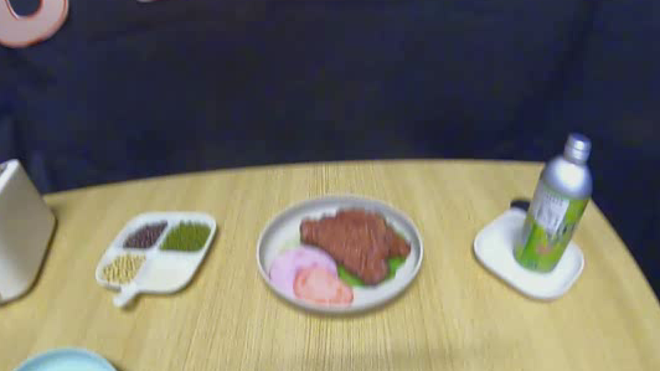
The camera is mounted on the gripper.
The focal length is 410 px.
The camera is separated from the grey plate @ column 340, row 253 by 18.7 inches.
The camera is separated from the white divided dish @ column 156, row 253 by 20.4 inches.
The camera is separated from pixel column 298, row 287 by 17.2 inches.
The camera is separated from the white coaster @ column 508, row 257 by 18.9 inches.
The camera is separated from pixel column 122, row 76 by 28.0 inches.
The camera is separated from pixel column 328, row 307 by 15.9 inches.
